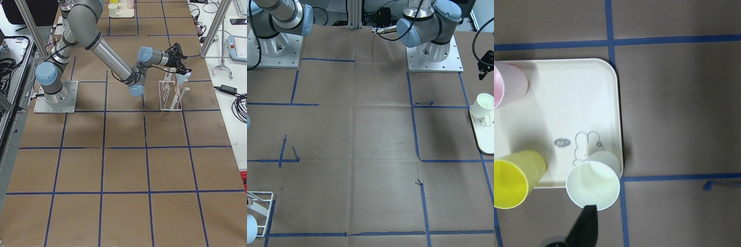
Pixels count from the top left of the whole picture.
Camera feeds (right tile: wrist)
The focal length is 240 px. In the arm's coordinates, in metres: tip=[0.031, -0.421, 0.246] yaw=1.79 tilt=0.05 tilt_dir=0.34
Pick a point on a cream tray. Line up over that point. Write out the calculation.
Cream tray: at (564, 103)
Going straight down, the gripper lands at: (660, 134)
Gap right in the image ≈ -0.159 m
Gap up in the image ≈ 0.057 m
Image right, in the arm's axes = (cos(yaw), sin(yaw)) = (cos(1.79), sin(1.79)) = (-0.217, 0.976)
Image up, in the arm's axes = (-sin(yaw), cos(yaw)) = (-0.976, -0.217)
Move = gap right · image right + gap up · image up = -0.159 · (-0.217, 0.976) + 0.057 · (-0.976, -0.217) = (-0.021, -0.168) m
Goal = tip + move = (0.031, -0.421) + (-0.021, -0.168) = (0.010, -0.589) m
Distance to move = √((-0.021)² + (-0.168)²) = 0.169 m
Lined up to begin with (within 0.02 m)? 0.169 ≥ 0.02, so no
